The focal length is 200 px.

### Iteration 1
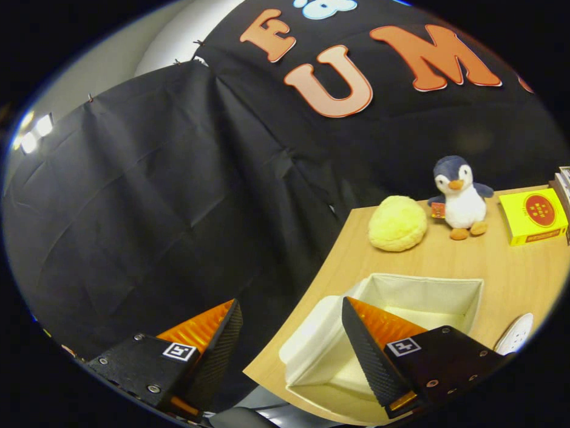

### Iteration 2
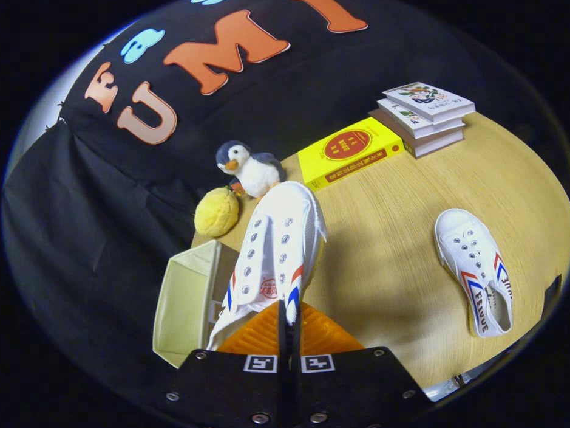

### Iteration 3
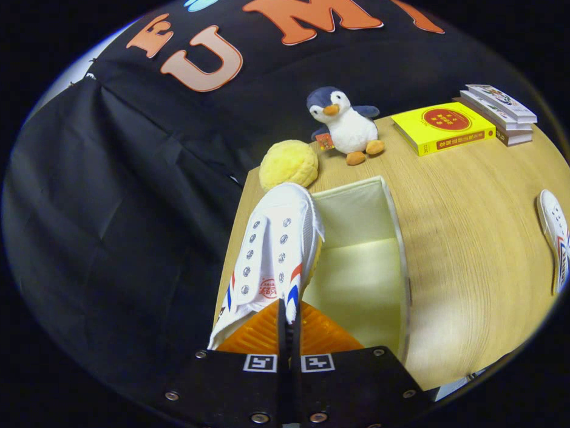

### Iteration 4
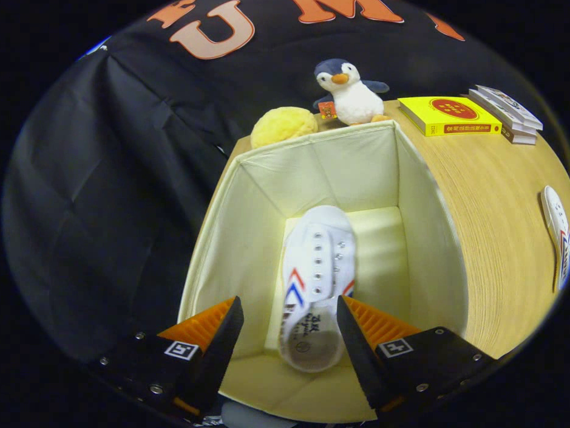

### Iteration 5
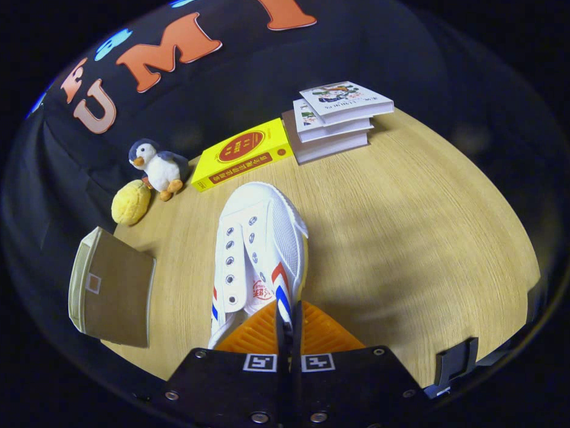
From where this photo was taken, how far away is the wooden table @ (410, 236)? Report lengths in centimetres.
22cm
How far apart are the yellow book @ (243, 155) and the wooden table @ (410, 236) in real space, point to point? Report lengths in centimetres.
40cm
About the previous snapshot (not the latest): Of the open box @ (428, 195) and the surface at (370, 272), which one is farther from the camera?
the surface at (370, 272)
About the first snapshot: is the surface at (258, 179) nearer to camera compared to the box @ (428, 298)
no
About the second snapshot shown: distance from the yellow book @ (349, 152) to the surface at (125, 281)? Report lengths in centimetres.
109cm
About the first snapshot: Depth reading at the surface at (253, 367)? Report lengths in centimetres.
35cm
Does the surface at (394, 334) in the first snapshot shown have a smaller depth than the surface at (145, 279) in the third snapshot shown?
yes
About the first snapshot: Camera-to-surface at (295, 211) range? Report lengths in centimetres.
98cm
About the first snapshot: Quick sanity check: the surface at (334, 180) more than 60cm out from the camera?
yes
